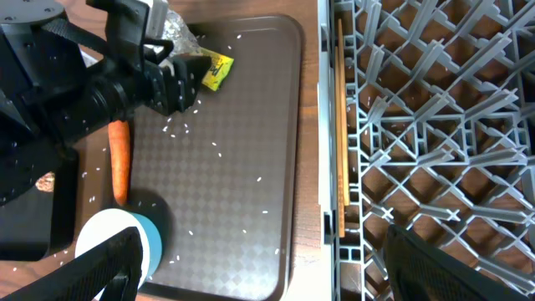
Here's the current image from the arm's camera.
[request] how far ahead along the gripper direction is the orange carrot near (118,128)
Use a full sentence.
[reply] The axial distance from the jaws to the orange carrot near (118,128) is 31.5 cm.
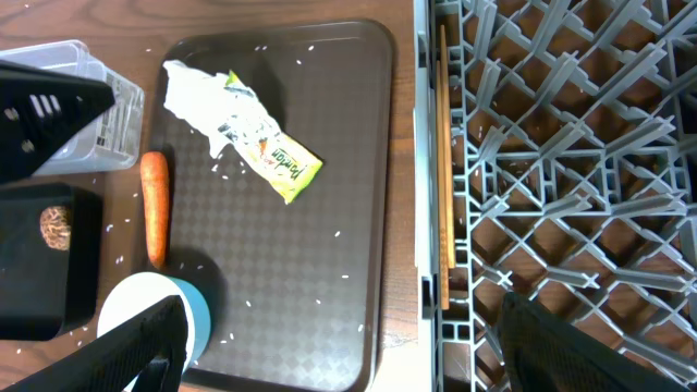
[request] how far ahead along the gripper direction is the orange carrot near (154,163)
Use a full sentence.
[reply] The axial distance from the jaws to the orange carrot near (154,163) is 31.7 cm.
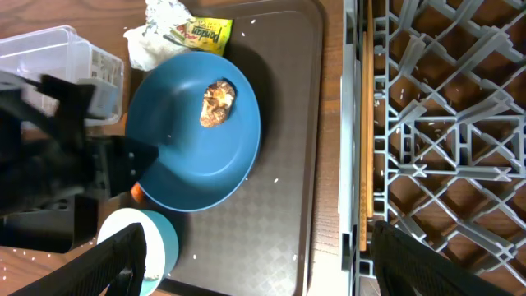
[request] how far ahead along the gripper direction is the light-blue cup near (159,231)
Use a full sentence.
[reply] The axial distance from the jaws to the light-blue cup near (159,231) is 19.8 cm.
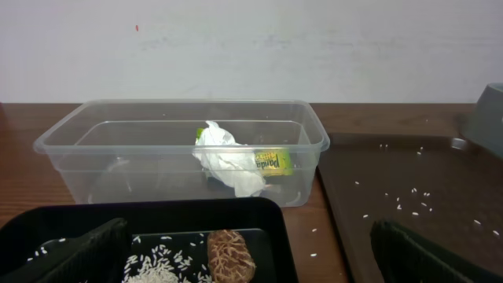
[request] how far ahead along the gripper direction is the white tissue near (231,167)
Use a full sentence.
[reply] The axial distance from the jaws to the white tissue near (231,167) is 16.7 cm.
